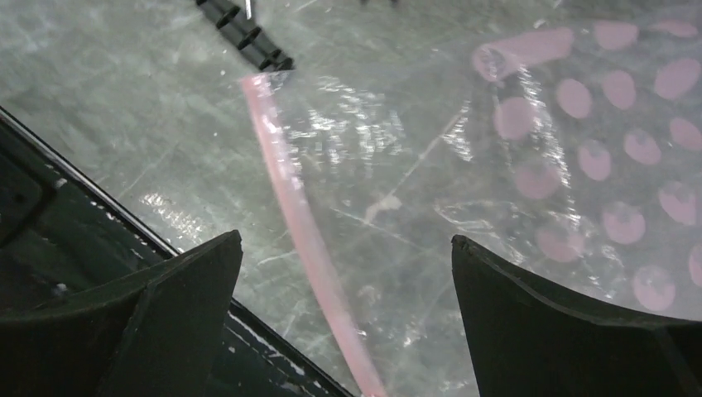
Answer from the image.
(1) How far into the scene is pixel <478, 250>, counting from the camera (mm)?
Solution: About 120 millimetres from the camera.
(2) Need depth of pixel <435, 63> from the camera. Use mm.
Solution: The camera is 273 millimetres from pixel <435, 63>.
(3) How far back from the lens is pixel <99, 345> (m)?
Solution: 0.069 metres from the camera.
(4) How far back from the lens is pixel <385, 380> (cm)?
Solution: That's 27.3 centimetres.
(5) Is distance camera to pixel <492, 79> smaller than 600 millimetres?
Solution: yes
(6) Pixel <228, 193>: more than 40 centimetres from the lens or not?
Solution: no
